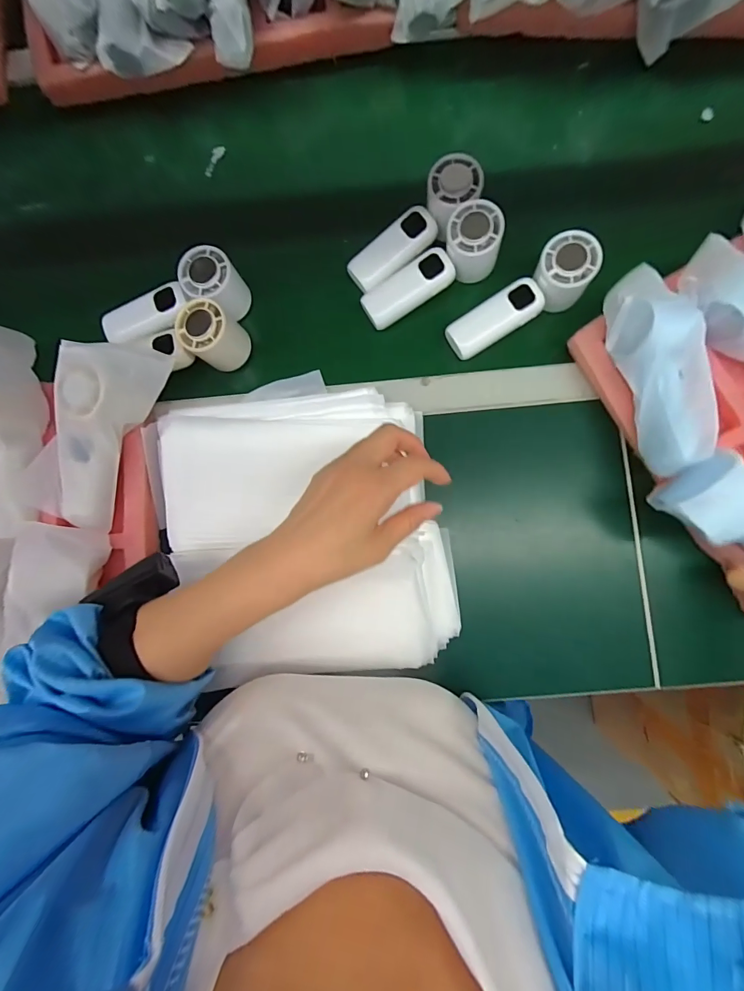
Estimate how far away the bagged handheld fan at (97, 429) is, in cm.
37.0
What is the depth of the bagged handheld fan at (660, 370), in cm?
35.8
